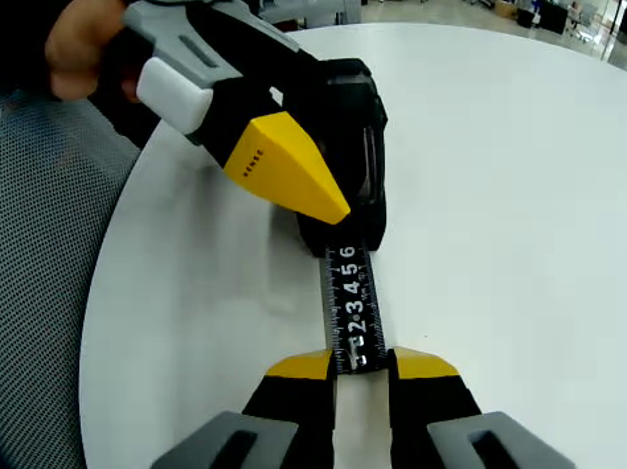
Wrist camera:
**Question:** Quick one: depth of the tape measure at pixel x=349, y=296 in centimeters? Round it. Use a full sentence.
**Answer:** The tape measure at pixel x=349, y=296 has a depth from the camera of 12 centimetres.

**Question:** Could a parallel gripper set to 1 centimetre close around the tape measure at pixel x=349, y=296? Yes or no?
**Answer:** No.

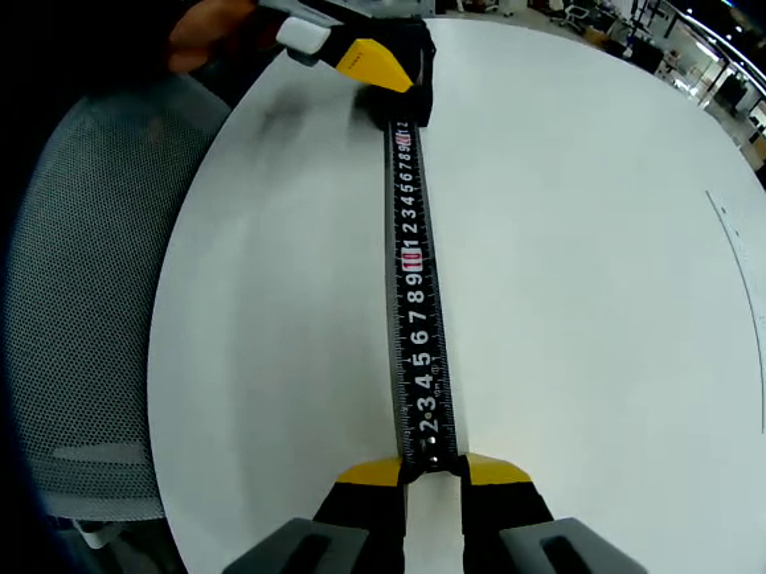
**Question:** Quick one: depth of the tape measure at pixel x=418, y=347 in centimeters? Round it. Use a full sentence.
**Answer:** The tape measure at pixel x=418, y=347 has a depth from the camera of 13 centimetres.

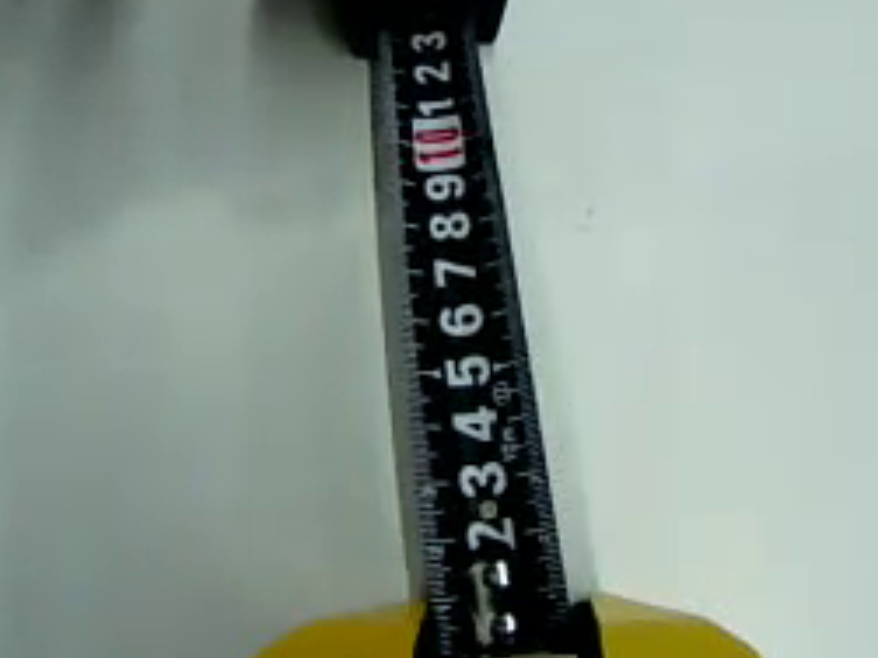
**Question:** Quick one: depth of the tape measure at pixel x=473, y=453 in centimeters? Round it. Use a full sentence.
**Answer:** The tape measure at pixel x=473, y=453 has a depth from the camera of 13 centimetres.

